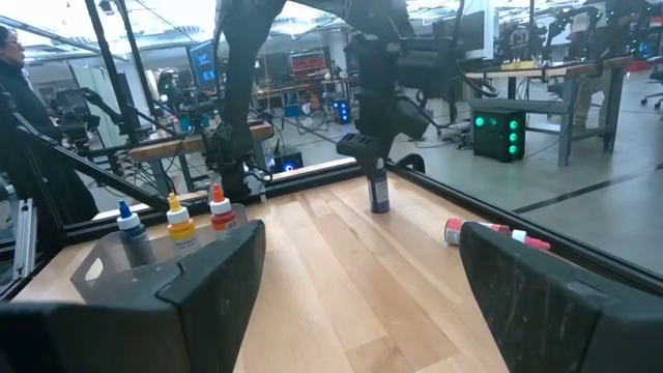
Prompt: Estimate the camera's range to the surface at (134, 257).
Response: About 18.9 inches

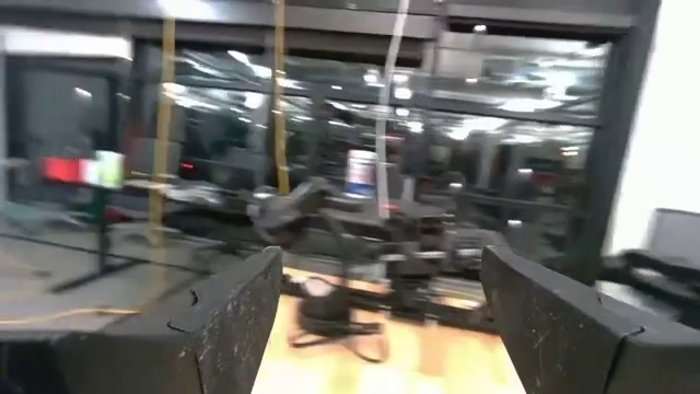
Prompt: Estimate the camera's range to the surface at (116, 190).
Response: About 86.4 inches

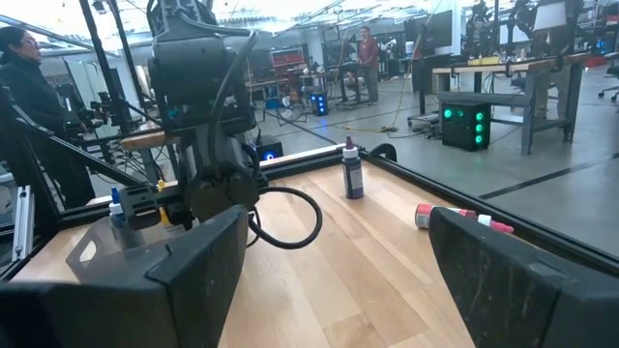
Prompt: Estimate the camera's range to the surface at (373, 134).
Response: About 145.5 inches

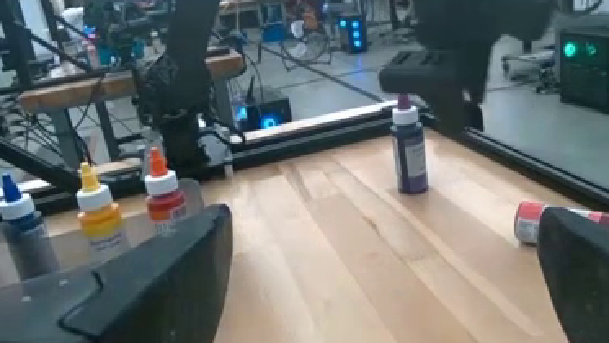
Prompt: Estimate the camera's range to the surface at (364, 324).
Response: About 15.7 inches

